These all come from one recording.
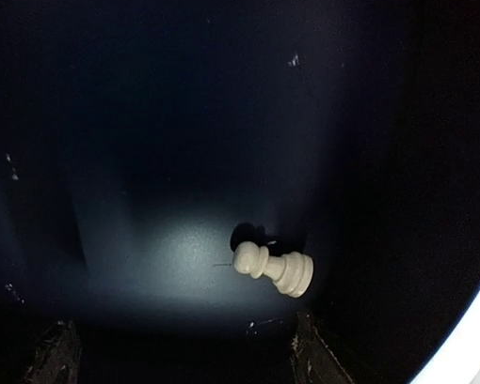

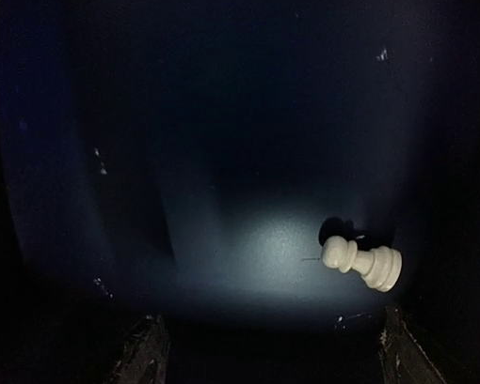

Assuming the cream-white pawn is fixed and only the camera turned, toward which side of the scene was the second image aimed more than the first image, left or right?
Left

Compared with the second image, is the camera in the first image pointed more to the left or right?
Right

